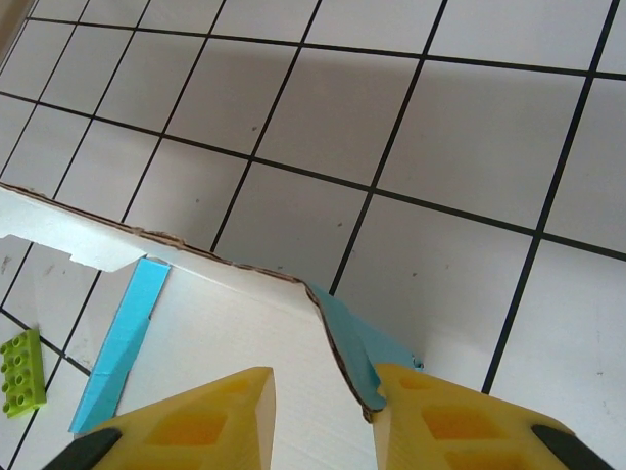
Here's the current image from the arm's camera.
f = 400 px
Query: Of the two, pixel (102,297) and pixel (369,95), which is closest to the camera?
Result: Pixel (369,95).
Query: What's the camera's distance to the brick? No need to be exact.
Result: Around 33 centimeters.
Query: Is pixel (542,371) less than 10 centimeters from the camera? Return a boolean.
Result: False
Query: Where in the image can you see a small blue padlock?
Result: Not in this picture.
